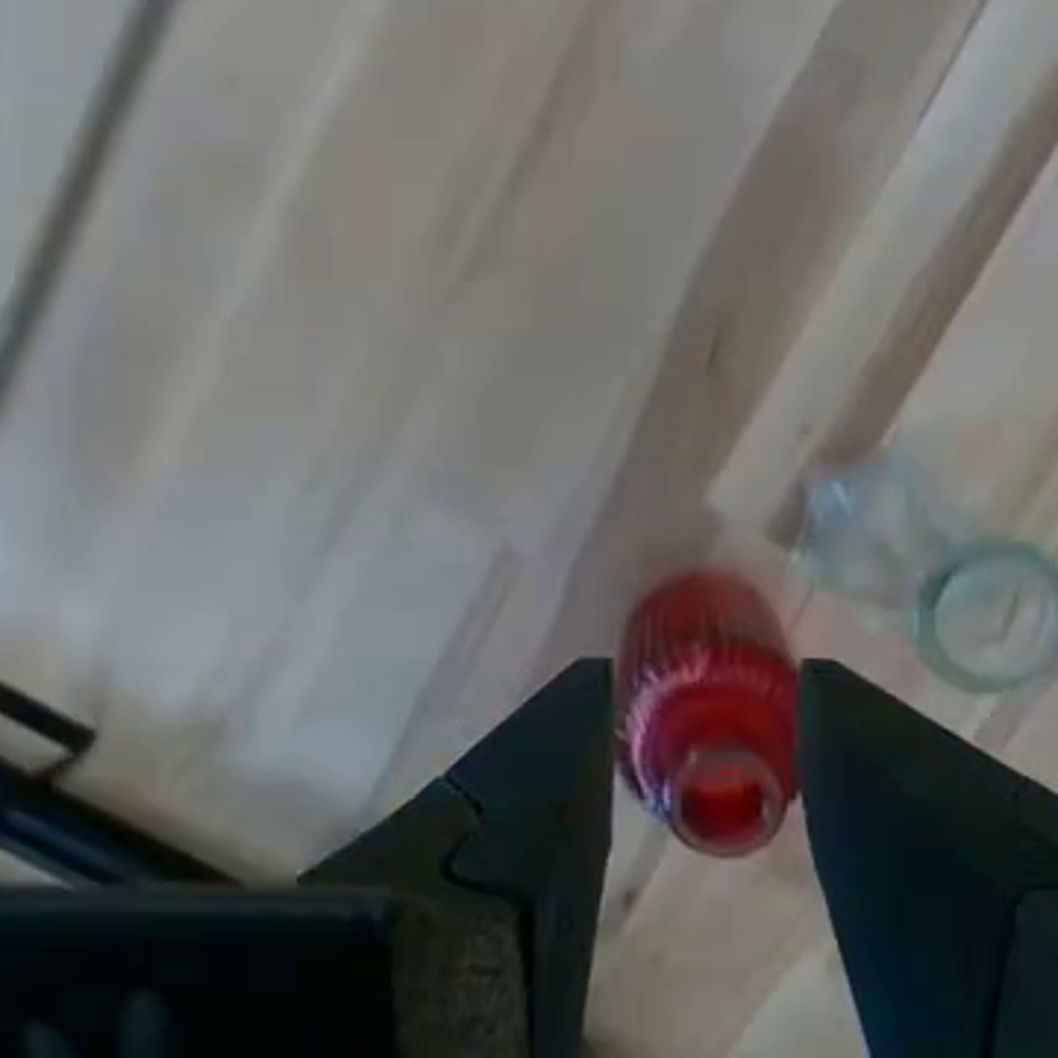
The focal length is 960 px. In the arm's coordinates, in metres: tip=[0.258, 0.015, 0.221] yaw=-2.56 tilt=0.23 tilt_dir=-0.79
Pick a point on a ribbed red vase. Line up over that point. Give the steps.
Ribbed red vase: pixel (706, 671)
Going straight down, the gripper lands at: (692, 511)
Error right in the image ≈ 0.002 m
Error up in the image ≈ -0.034 m
Image right, in the arm's axes = (cos(yaw), sin(yaw)) = (cos(-2.56), sin(-2.56)) = (-0.836, -0.549)
Image up, in the arm's axes = (-sin(yaw), cos(yaw)) = (0.549, -0.836)
Move = error right · image right + error up · image up = 0.002 · (-0.836, -0.549) + (-0.034) · (0.549, -0.836) = (-0.020, 0.027) m
Target = tip + move = (0.258, 0.015) + (-0.020, 0.027) = (0.238, 0.042) m
Length of the move = √((-0.020)² + 0.027²) = 0.034 m
Lined up to begin with (within 0.02 m)? 0.034 ≥ 0.02, so no
